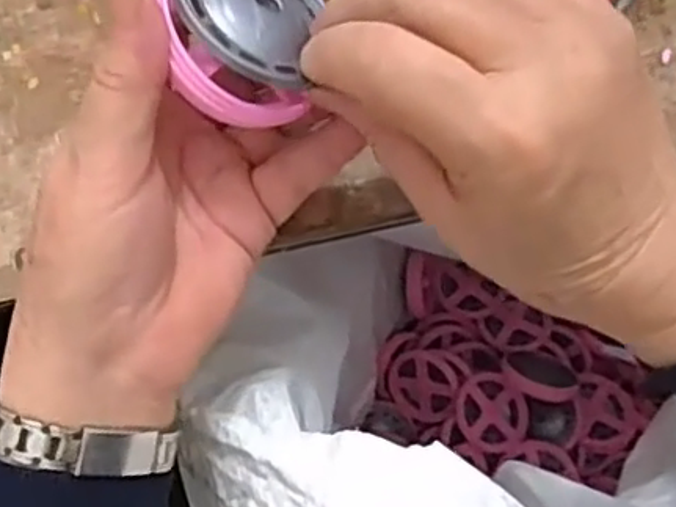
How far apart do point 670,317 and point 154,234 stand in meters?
0.150

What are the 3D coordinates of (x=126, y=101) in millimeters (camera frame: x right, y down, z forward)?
(-60, -43, 244)

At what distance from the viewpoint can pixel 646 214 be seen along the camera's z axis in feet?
0.836

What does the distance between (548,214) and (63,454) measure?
0.499 ft

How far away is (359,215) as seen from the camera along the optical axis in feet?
1.104

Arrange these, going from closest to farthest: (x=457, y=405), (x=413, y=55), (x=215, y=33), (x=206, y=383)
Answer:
1. (x=413, y=55)
2. (x=215, y=33)
3. (x=206, y=383)
4. (x=457, y=405)

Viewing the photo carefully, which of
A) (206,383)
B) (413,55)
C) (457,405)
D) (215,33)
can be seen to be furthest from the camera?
(457,405)

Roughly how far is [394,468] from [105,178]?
0.130 metres

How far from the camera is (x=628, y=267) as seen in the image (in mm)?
256

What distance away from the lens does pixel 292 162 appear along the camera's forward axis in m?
0.289

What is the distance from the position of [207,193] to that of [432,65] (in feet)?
0.328

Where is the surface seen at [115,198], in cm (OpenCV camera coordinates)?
(-6.4, -1.6, 24.8)

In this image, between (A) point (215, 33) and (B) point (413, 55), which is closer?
(B) point (413, 55)

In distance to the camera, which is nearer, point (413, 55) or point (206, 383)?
point (413, 55)

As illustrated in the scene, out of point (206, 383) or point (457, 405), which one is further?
point (457, 405)

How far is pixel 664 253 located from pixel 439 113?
83 millimetres

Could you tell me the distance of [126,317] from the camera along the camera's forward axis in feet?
0.846

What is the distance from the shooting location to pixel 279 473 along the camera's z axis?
0.301m

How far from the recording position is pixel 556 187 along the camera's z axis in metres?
0.229

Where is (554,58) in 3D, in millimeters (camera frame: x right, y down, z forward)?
(54, -50, 226)

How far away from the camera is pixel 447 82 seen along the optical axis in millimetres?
221

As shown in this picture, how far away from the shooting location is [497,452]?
2.523 ft

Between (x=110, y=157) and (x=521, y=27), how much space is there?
0.384 feet
